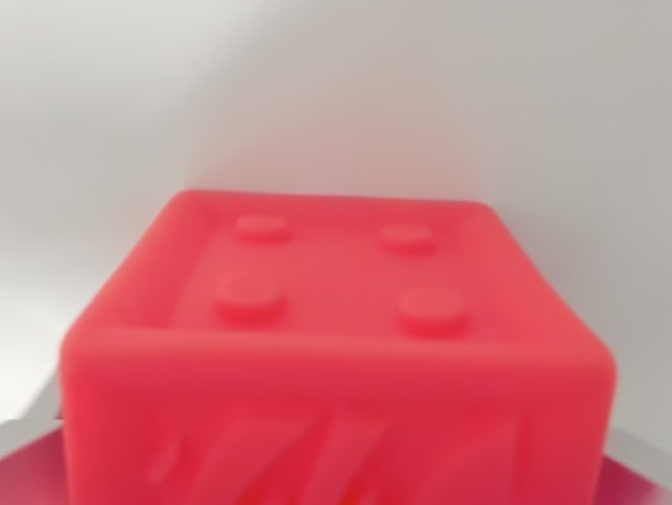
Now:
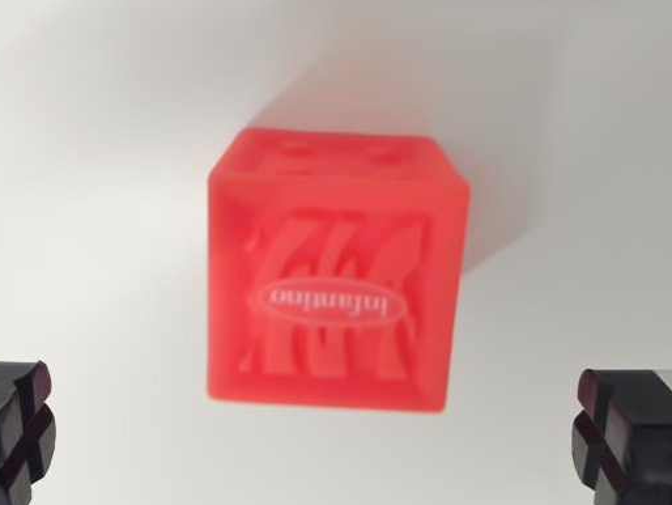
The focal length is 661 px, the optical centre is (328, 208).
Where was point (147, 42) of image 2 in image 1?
[15, 48]
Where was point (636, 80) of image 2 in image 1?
out of view
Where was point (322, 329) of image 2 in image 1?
out of view
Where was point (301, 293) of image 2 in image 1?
out of view
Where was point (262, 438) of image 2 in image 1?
out of view
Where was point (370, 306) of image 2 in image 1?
out of view
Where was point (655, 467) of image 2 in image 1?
out of view
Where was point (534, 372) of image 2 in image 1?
out of view
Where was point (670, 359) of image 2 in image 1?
out of view
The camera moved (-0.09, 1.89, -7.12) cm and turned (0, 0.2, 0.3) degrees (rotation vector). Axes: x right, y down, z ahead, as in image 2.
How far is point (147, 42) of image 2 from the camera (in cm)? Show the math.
Match in image 1: (15, 48)
Lens distortion: small
Corrected for the turn = (15, 48) rotated by (0, -0.2, -0.3) degrees = (11, 49)
Disparity in x = 11 - 147 = -136 px
Pixels from centre = 11 - 328 = -317 px
Depth = (focal length * move right - pixels from centre * move ahead) / disparity = (661 * (-0.09) - (-317) * (-7.12)) / (-136) = (-59.49 - 2257.04) / (-136) = -2316.53 / (-136) = 17.0 cm
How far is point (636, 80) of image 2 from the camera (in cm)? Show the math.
Match in image 1: out of view, so can't triangulate
Estimated depth ~ 17.6 cm
